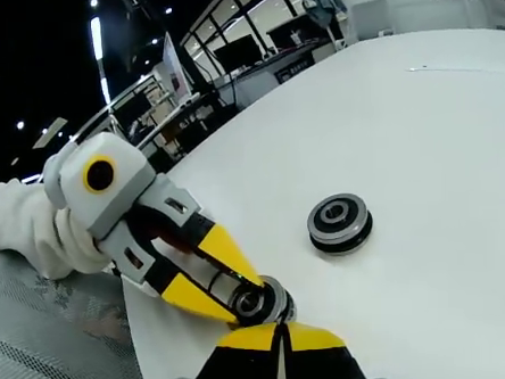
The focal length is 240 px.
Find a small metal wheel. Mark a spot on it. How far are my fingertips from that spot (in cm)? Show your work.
Where the fingertips would meet: pixel (282, 320), depth: about 12.5 cm
Small metal wheel: pixel (342, 221), depth: about 14.5 cm
Ahead = object depth - fingertip depth = 14.5 - 12.5 = 2.0 cm
Right of the fingertips: about 3.8 cm
Down from the fingertips: about -5.5 cm
Total distance = sqrt(ahead^2 + right^2 + down^2) = sqrt(2.0^2 + 3.8^2 + (-5.5)^2) = 7.0 cm
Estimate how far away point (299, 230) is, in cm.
18.7
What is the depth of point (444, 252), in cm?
11.2
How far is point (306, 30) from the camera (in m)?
2.043
